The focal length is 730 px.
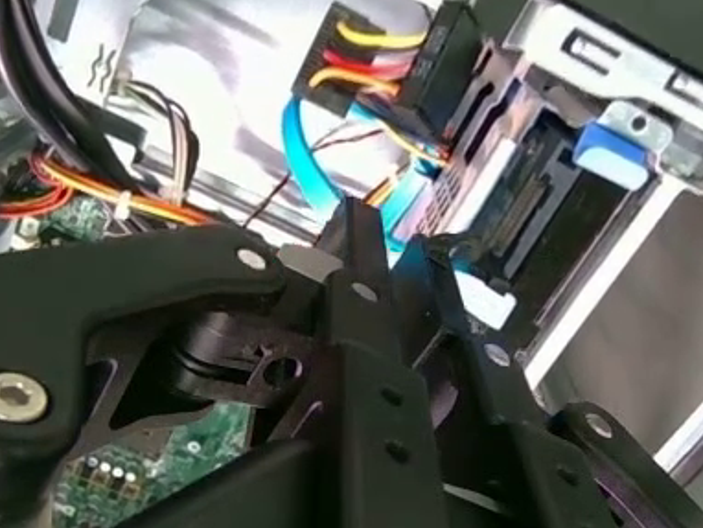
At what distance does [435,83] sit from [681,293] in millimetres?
162

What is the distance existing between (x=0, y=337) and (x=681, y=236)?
0.258m

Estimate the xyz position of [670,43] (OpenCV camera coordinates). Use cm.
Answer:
(6.3, -4.4, 14.8)

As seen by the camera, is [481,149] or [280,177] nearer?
[481,149]

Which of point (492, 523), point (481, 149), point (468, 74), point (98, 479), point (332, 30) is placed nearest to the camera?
point (492, 523)

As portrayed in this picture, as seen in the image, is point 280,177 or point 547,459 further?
point 280,177

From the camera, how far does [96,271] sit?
0.296ft

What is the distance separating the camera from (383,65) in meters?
0.157

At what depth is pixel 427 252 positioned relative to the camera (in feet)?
0.505

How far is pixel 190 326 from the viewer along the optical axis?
0.342 ft

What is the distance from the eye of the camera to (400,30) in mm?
315

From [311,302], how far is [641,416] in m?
0.176

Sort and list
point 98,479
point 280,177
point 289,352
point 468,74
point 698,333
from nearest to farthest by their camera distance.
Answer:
point 289,352, point 468,74, point 698,333, point 280,177, point 98,479

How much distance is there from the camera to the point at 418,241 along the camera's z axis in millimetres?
157

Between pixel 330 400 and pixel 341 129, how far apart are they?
255mm

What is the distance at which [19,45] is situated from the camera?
197 millimetres

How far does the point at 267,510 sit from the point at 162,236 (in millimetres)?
48

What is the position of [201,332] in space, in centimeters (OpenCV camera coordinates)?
(-2.2, 1.0, 10.6)

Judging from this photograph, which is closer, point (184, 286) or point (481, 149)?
point (184, 286)

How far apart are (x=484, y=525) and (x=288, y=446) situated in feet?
0.086

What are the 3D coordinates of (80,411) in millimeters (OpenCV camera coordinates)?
(-27, 15, 71)

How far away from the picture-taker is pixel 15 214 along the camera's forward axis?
0.985 feet

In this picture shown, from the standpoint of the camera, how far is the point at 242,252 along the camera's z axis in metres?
0.114
